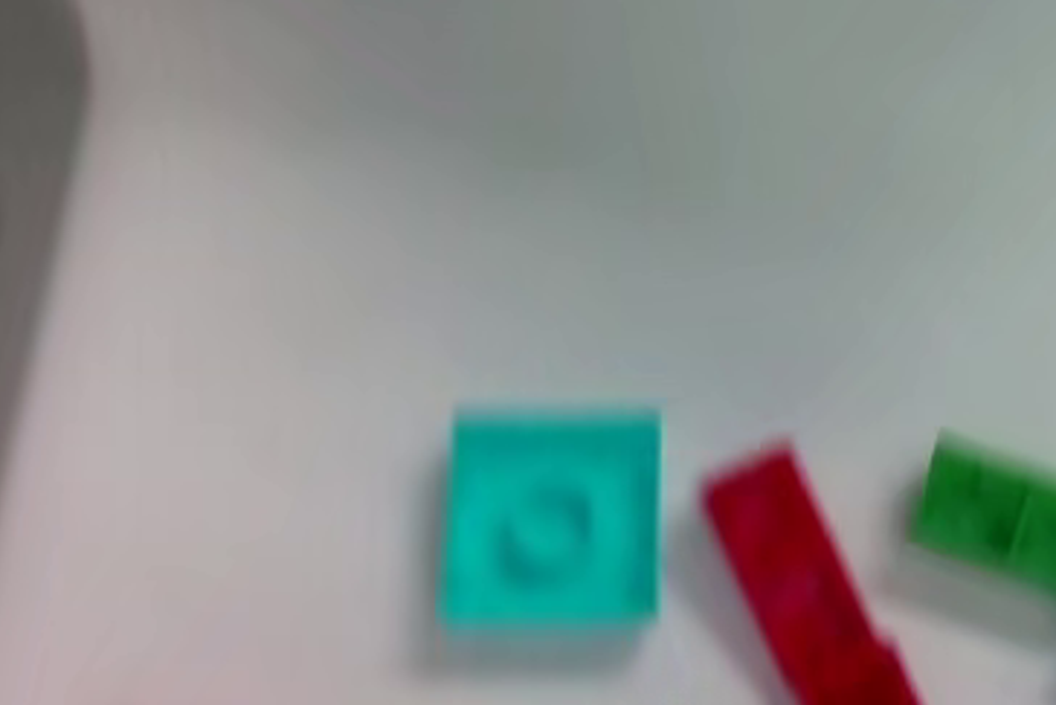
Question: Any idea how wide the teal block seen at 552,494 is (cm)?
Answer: 3.1 cm

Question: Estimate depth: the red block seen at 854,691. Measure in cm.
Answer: 25.4 cm

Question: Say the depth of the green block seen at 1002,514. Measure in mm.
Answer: 269 mm

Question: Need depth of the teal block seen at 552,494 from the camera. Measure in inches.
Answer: 10.4 in

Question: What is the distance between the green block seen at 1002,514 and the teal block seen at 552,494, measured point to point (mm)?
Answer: 68 mm

